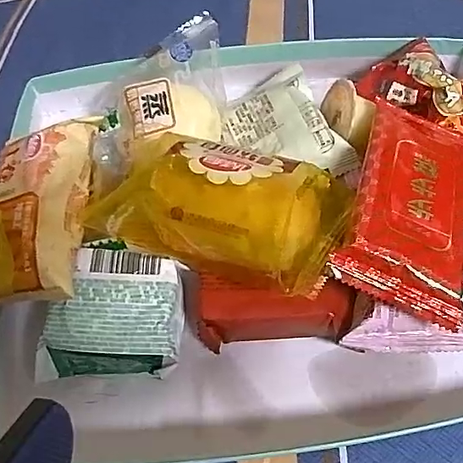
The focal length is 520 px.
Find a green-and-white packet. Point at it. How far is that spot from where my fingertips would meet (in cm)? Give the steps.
Where the fingertips would meet: at (287, 394), depth ≈ 12.9 cm
Green-and-white packet: at (113, 323), depth ≈ 21.0 cm
Forward = object depth − fingertip depth = 21.0 − 12.9 = 8.1 cm
Right of the fingertips ≈ -7.3 cm
Down from the fingertips ≈ -0.6 cm
Straight-line distance = √(forward² + right² + down²) = √(8.1² + (-7.3)² + (-0.6)²) = 10.9 cm
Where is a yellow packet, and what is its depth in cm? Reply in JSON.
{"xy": [233, 223], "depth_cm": 19.7}
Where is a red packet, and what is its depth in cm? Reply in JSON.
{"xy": [410, 223], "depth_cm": 21.1}
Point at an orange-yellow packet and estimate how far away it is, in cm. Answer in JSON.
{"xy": [28, 213], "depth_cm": 19.2}
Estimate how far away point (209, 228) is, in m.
0.201
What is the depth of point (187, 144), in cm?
20.6
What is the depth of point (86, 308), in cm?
21.2
